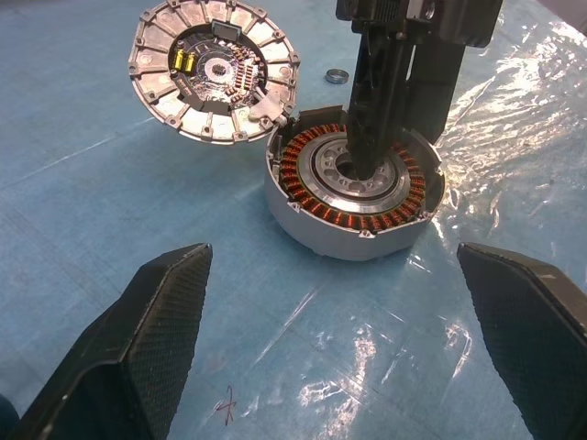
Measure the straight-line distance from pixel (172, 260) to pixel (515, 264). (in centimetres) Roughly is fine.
8 centimetres

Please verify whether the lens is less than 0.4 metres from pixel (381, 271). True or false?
True

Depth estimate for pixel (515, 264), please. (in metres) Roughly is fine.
0.08 metres

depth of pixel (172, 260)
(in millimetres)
85 millimetres

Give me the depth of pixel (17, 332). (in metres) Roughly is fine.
0.15 metres

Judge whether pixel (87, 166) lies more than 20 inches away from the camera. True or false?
False

